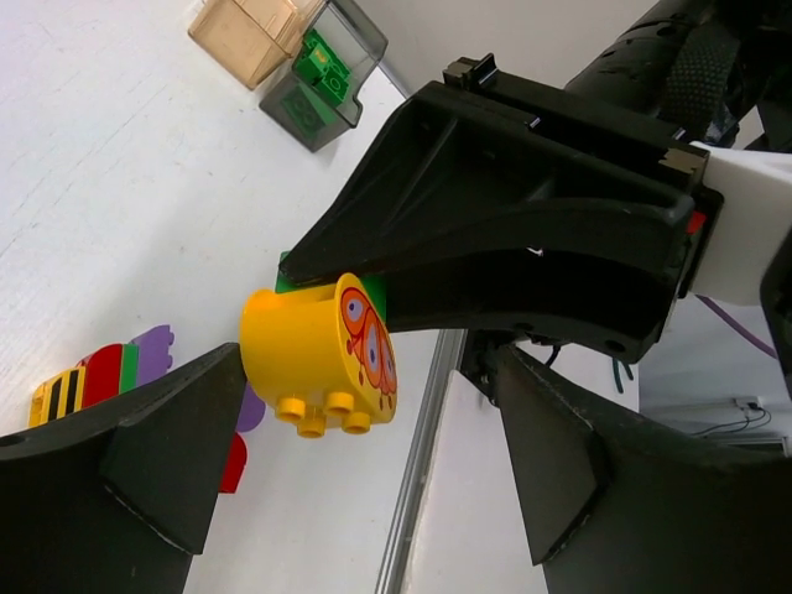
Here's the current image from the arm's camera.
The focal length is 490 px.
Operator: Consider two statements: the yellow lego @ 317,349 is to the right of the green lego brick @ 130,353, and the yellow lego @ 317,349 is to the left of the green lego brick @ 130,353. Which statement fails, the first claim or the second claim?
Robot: The second claim
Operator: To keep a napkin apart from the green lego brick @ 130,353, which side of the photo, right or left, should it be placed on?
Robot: Right
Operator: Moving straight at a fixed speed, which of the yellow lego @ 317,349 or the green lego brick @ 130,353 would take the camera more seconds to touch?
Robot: The green lego brick
